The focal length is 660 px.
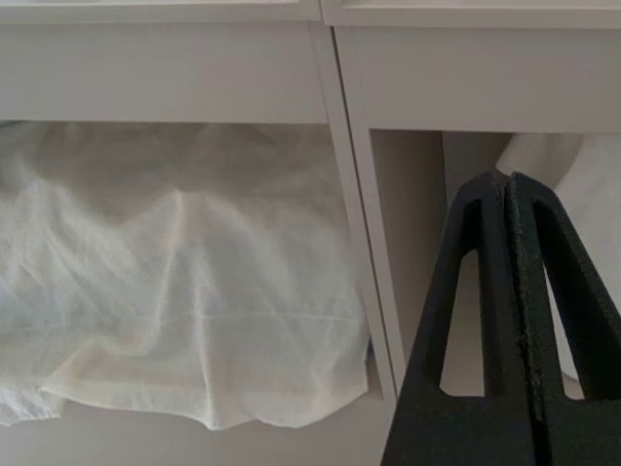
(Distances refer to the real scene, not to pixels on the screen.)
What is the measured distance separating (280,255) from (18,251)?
1.152 ft

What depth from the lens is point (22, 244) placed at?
930 mm

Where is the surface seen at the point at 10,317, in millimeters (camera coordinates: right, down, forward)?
(-390, 112, 986)

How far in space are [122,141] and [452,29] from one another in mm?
580

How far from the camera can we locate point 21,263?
3.090 ft

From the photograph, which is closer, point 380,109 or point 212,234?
point 380,109

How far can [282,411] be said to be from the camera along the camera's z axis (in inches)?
33.32

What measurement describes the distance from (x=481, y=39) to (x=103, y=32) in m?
0.287

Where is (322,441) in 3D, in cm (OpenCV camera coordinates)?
(1.9, 27.4, 89.4)

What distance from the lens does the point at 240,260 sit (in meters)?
0.823

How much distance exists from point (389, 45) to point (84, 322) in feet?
2.109

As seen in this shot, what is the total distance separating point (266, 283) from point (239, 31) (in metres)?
0.379

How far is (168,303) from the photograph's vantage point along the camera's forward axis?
2.840ft

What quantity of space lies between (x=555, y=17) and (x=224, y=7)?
9.25 inches

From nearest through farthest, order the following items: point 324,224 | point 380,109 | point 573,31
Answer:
1. point 573,31
2. point 380,109
3. point 324,224

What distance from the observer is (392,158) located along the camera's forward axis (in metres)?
0.622

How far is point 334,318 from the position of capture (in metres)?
0.820

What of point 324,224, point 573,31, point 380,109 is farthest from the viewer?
point 324,224

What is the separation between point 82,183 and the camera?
0.886 m

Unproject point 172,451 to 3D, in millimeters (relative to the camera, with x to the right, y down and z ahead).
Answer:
(-189, 310, 1008)

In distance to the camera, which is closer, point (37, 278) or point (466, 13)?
point (466, 13)

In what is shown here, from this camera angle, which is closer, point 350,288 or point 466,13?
point 466,13

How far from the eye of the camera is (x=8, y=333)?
39.01 inches
